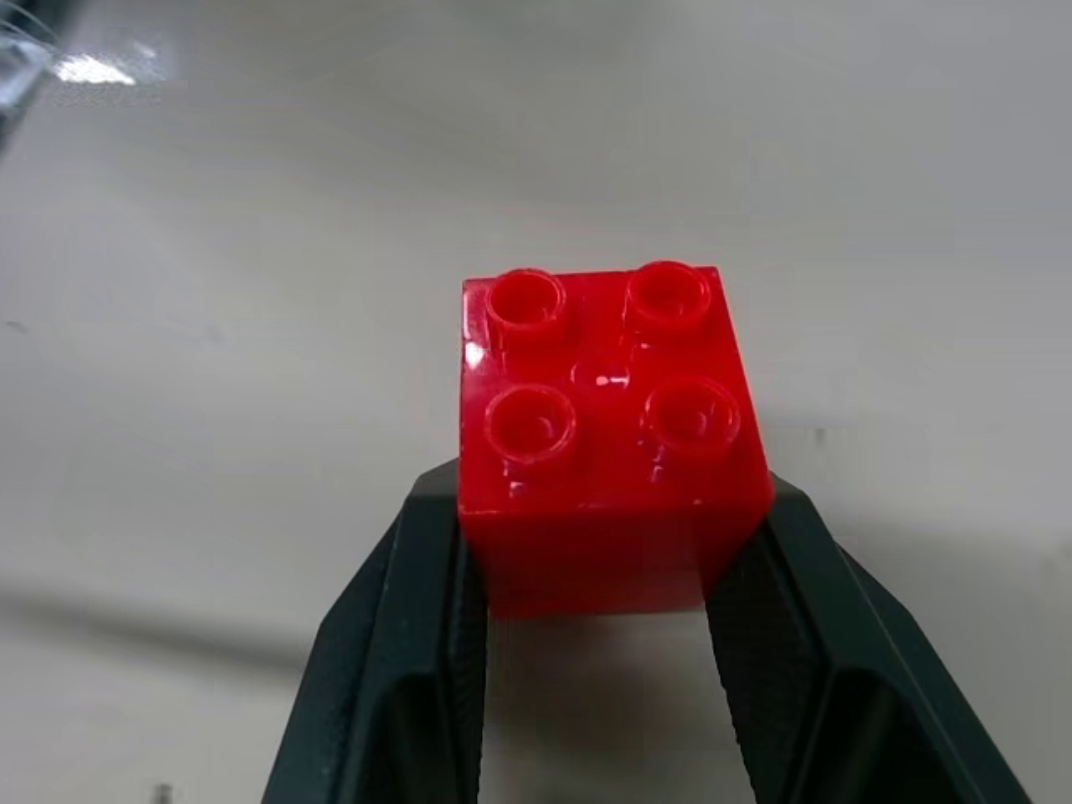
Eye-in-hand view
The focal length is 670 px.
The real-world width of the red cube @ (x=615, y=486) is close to 0.032 m.
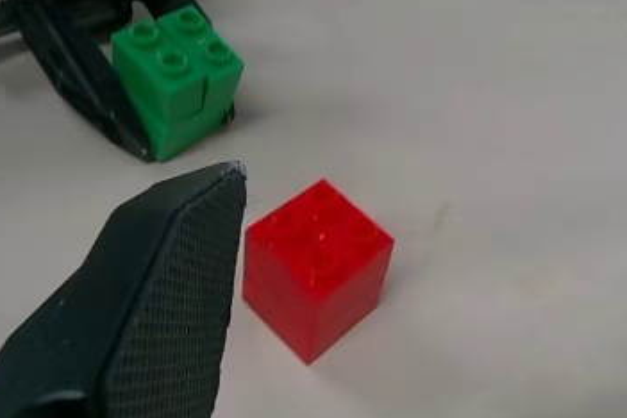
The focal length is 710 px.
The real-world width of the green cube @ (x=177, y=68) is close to 0.039 m.
